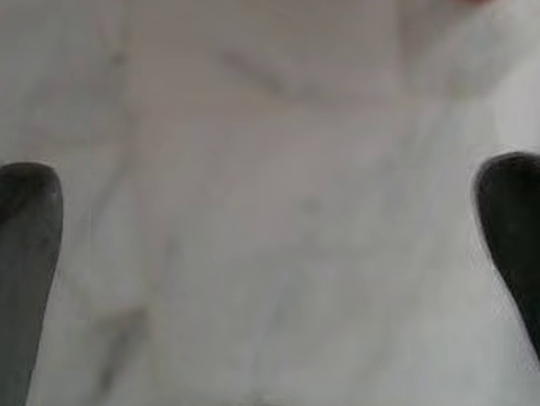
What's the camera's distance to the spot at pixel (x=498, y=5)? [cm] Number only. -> 76.2
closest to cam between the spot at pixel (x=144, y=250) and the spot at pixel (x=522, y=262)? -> spot at pixel (x=522, y=262)
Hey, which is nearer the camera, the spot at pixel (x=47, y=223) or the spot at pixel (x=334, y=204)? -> spot at pixel (x=47, y=223)
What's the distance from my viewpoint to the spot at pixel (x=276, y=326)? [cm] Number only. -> 70.2
